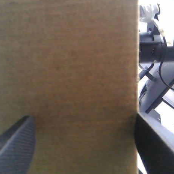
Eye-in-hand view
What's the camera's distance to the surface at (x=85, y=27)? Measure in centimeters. Somewhere near 10.0 centimeters.
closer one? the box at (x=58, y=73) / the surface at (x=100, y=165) The closer one is the box at (x=58, y=73).
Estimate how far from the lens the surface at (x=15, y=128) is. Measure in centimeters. It's roughly 9.8 centimeters from the lens.
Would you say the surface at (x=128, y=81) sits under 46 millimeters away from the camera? Nope
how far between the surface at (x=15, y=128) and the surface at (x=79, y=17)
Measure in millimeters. I get 67 millimeters.
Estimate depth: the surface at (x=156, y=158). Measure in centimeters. It's about 9.2 centimeters away.
